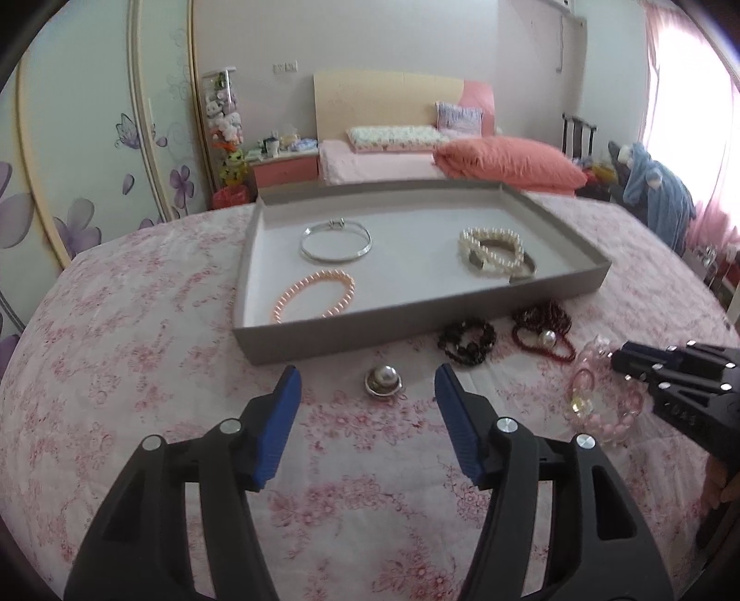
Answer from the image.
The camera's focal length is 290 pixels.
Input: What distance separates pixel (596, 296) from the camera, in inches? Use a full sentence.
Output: Pixel (596, 296) is at a depth of 8.5in.
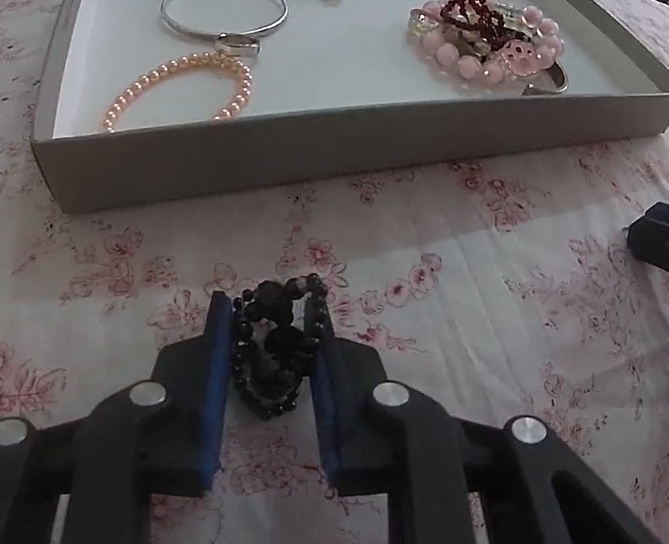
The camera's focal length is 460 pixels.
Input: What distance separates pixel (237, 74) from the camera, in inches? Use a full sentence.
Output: Pixel (237, 74) is at a depth of 7.0in.
